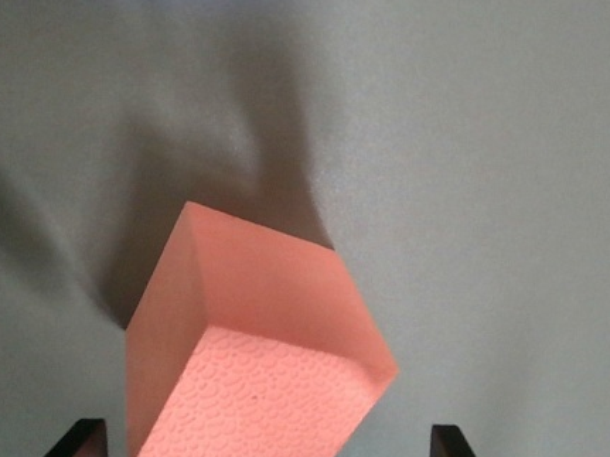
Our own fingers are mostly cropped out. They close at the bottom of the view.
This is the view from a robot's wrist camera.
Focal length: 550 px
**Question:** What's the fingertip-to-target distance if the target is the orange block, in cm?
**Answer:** 4.1

